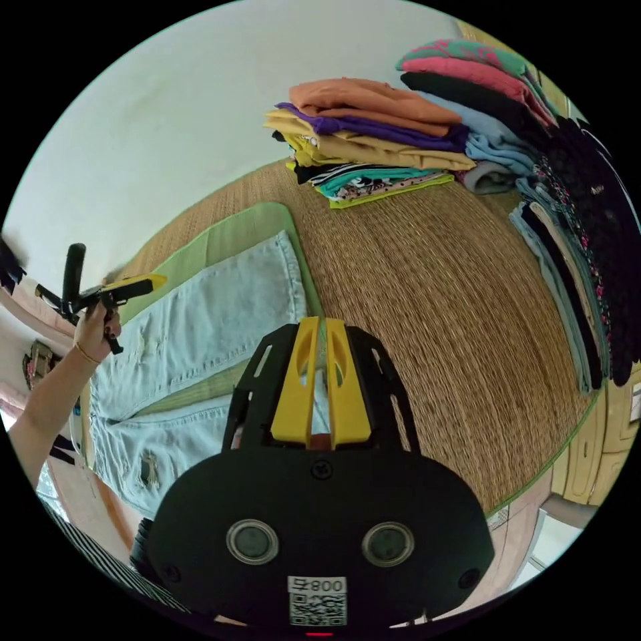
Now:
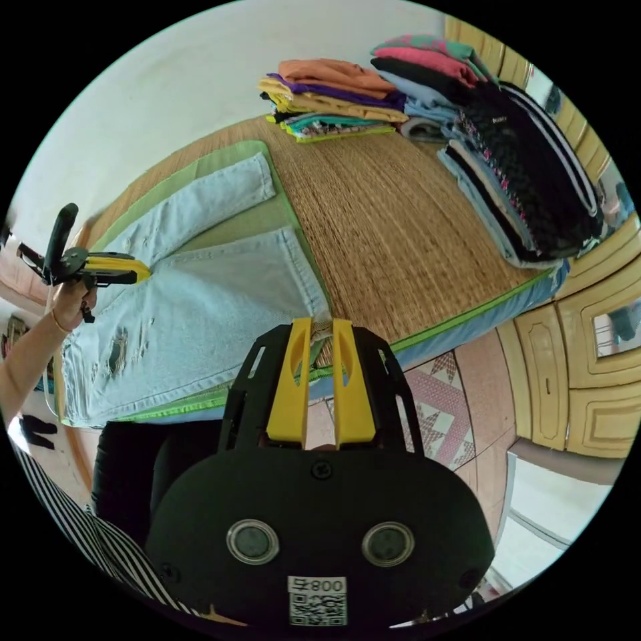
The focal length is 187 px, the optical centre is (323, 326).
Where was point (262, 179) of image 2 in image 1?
[290, 291]
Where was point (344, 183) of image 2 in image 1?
[410, 302]
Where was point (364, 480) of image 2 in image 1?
on the gripper
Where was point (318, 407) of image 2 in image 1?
hidden
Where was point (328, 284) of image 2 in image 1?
hidden
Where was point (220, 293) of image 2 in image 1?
hidden
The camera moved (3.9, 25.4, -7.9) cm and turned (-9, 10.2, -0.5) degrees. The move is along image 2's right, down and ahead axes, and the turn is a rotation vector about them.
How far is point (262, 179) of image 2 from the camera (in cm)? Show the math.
Same point in image 1: (290, 291)
Lens distortion: too large to triangulate
Depth ≈ 38.2 cm
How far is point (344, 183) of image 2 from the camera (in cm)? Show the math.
Same point in image 1: (410, 302)
Lens distortion: too large to triangulate
Depth ≈ 36.9 cm
